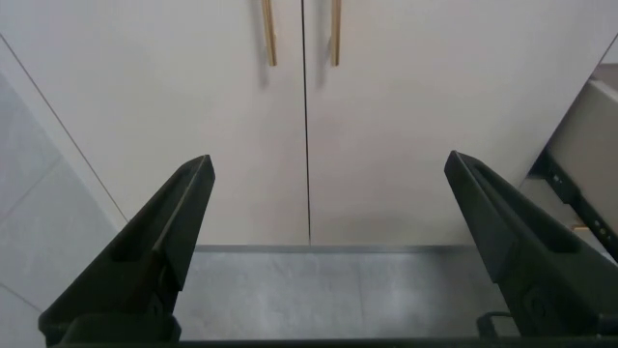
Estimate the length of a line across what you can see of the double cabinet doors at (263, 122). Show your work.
Real span ≈ 69.7 cm
Edge pixels: (62, 122), (558, 122)
Span in the image = 558 - 62 = 496 px
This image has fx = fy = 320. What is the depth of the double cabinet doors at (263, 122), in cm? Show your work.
Depth = focal length * real span / span in the image = 320 * 69.7 / 496 = 45.0 cm
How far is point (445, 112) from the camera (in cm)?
42.4
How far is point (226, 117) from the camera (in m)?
0.421
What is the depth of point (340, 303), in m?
0.666
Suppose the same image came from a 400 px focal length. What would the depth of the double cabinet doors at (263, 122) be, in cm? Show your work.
Depth = focal length * real span / span in the image = 400 * 69.7 / 496 = 56.2 cm
